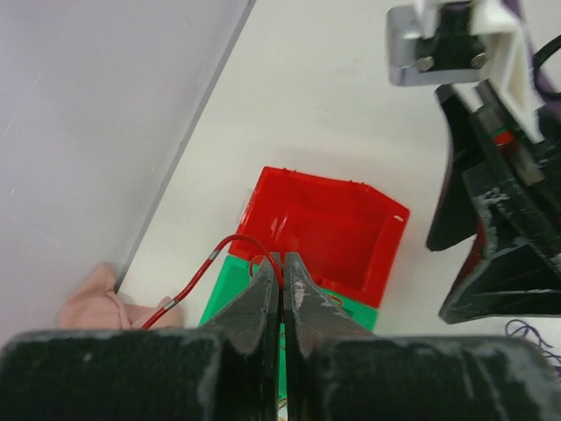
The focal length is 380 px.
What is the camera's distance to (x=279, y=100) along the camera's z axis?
0.613 m

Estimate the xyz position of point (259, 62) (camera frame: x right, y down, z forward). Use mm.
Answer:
(-37, -258, 663)

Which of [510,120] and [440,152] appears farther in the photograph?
[440,152]

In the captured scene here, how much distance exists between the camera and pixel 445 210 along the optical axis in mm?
254

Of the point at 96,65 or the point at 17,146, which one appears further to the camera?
the point at 96,65

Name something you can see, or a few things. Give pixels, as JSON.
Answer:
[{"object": "thin red cable", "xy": [195, 280]}]

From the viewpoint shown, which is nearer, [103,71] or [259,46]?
[103,71]

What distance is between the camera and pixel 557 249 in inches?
6.22

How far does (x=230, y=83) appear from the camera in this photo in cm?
67.5

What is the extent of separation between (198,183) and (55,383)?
1.994ft

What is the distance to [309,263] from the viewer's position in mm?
490

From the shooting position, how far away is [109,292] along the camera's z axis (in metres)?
0.600

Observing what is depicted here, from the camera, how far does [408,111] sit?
1.669 feet

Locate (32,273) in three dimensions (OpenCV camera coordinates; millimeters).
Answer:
(-344, 87, 528)

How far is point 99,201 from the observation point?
0.588m

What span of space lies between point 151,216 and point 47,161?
0.181m

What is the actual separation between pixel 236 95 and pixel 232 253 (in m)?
0.326

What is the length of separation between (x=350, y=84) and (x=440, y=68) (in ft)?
1.442
